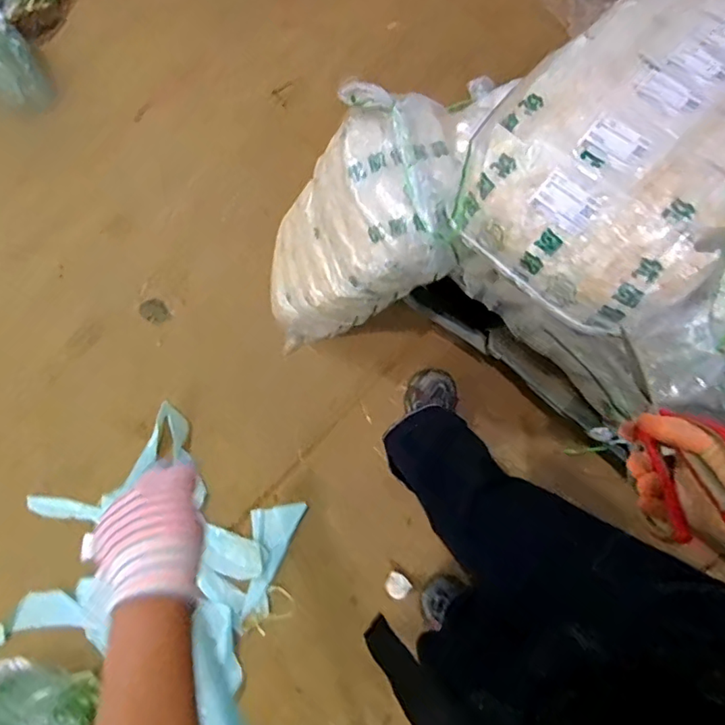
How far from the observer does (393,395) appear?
1284 mm

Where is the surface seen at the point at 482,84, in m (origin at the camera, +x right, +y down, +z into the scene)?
(0.237, -0.557, 1.022)

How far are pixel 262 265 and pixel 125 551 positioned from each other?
115.4 cm

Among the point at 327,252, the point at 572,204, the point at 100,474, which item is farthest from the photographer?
the point at 100,474

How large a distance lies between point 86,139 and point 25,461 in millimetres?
953

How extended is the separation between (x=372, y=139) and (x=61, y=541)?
4.205ft

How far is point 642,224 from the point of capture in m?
0.65

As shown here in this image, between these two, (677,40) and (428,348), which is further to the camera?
(428,348)

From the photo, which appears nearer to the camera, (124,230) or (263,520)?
(263,520)

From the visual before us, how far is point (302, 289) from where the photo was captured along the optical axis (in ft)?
3.58

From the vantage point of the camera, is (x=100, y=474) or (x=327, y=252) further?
(x=100, y=474)

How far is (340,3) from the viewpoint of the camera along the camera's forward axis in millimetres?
1546

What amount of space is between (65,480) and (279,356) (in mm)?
678

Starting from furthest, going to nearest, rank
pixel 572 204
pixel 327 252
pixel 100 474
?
pixel 100 474
pixel 327 252
pixel 572 204

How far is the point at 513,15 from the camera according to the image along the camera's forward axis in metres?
1.57

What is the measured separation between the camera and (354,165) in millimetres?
800

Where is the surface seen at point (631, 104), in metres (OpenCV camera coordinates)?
(0.333, -0.324, 0.657)

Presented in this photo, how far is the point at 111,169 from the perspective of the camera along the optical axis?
151.5cm

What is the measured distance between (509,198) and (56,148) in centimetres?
144.5

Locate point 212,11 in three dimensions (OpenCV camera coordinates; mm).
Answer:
(-474, -1115, 1522)

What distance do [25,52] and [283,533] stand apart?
1.56 m

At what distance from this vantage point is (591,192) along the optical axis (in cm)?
65.4

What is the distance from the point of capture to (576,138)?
658 mm
